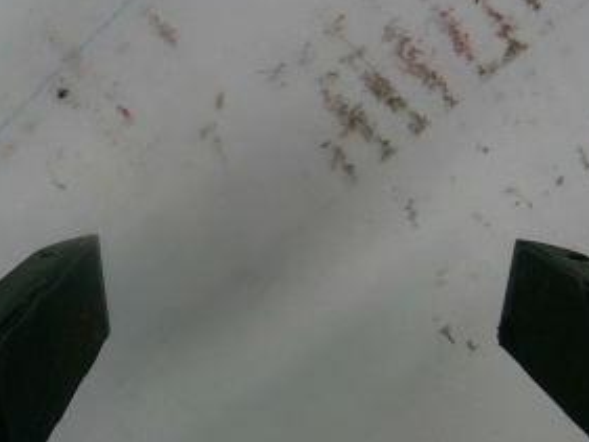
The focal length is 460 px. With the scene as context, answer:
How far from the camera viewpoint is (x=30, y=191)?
126 mm

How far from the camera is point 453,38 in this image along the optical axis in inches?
5.15

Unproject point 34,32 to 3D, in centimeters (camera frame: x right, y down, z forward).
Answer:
(-6.9, -5.0, 11.5)

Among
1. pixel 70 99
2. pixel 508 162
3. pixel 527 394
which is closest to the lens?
pixel 70 99

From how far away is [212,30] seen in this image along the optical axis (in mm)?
121

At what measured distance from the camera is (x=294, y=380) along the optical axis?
0.503ft

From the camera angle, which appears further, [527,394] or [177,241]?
[527,394]

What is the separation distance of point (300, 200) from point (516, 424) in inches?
4.58

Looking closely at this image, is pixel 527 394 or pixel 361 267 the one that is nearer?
pixel 361 267

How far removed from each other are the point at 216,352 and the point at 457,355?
82 mm

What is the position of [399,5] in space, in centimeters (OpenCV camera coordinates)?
(2.8, -5.8, 12.6)

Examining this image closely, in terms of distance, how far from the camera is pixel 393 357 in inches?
6.14

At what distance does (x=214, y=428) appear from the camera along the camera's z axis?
154 mm

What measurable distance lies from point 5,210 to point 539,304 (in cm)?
13.6

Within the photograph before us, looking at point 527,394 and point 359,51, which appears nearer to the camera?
point 359,51

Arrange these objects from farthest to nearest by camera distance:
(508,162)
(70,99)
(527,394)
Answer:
(527,394) > (508,162) > (70,99)

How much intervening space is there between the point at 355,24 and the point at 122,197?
82 millimetres

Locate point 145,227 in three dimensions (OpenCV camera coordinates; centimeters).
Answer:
(-4.5, 0.2, 13.3)

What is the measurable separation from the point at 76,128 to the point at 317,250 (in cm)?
7.9

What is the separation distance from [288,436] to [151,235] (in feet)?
0.282

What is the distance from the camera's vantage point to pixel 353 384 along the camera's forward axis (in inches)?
6.17

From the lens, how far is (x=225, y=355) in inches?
5.81

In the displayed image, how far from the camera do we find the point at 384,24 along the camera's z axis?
0.417ft
